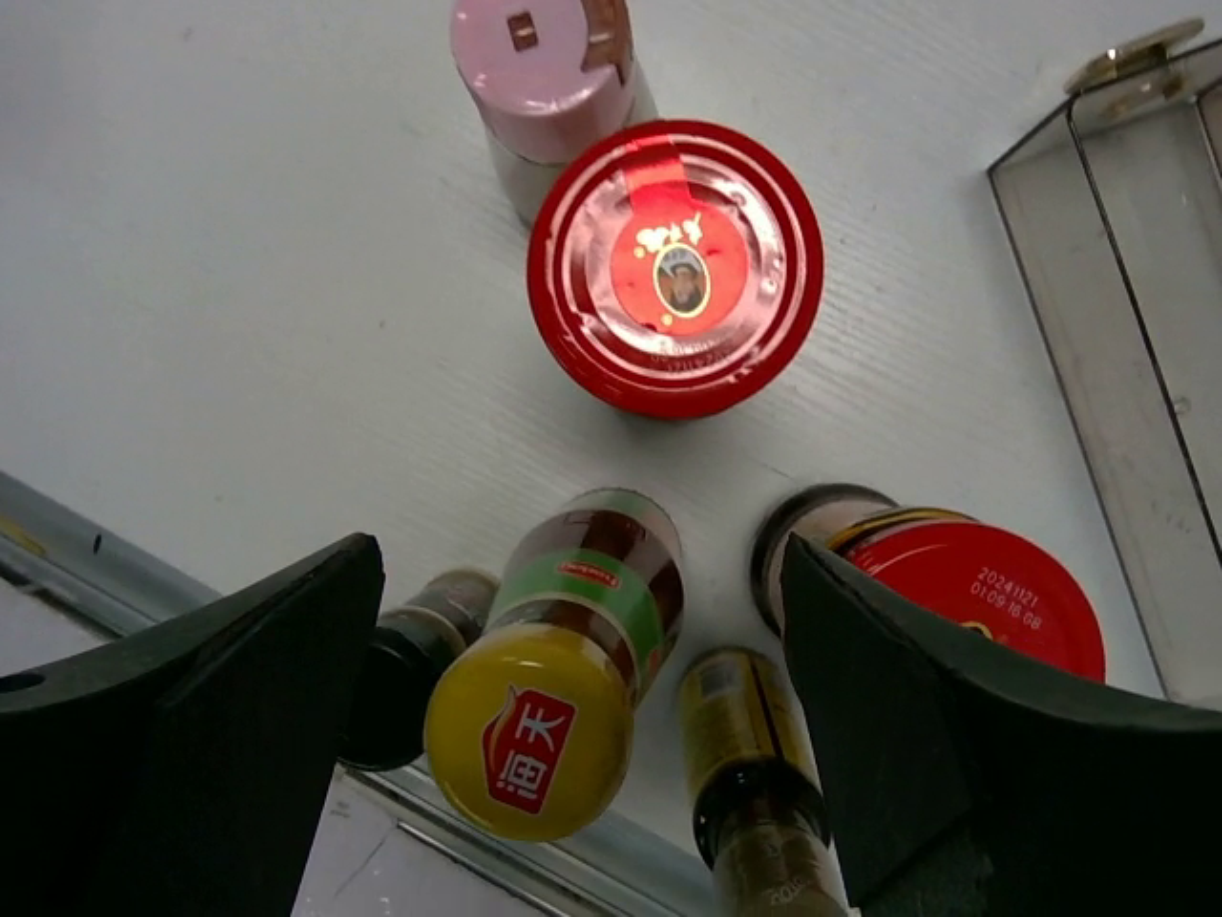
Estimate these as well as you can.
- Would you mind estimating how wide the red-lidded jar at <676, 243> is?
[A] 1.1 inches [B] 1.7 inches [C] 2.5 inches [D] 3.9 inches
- C
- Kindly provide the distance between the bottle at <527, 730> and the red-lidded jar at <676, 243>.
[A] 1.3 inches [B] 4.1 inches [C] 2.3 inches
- B
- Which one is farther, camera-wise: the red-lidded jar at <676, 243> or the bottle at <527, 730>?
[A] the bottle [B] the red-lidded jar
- B
